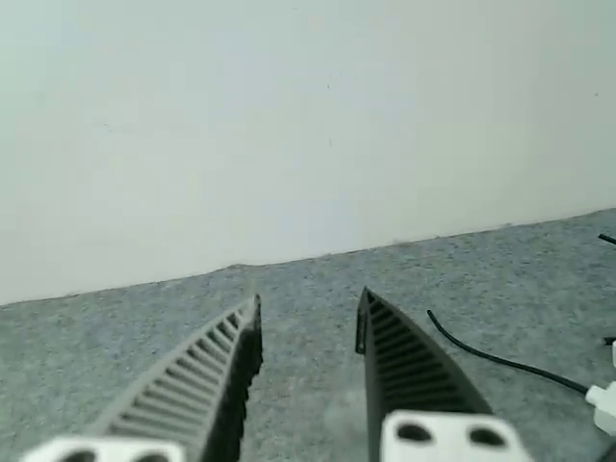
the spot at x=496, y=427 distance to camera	3 in.
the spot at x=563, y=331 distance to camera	13 in.
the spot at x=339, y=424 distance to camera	11 in.
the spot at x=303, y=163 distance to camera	18 in.
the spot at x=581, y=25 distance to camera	16 in.
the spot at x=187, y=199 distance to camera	18 in.
